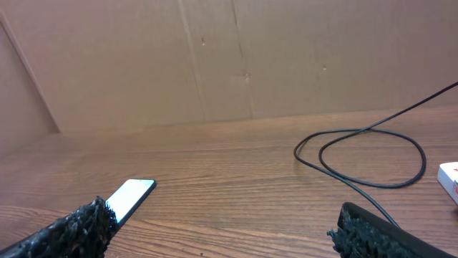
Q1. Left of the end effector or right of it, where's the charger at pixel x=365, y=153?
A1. right

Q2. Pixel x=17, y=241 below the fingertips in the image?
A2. yes

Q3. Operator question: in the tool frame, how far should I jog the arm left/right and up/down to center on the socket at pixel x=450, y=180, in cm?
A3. 28.2 to the right / 11.0 down

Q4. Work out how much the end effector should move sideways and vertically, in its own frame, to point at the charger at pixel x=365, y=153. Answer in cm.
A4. 24.4 to the right / 14.1 down

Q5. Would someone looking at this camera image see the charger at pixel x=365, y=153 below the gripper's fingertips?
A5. no

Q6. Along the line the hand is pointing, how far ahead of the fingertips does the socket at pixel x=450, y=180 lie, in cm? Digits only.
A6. 16.8

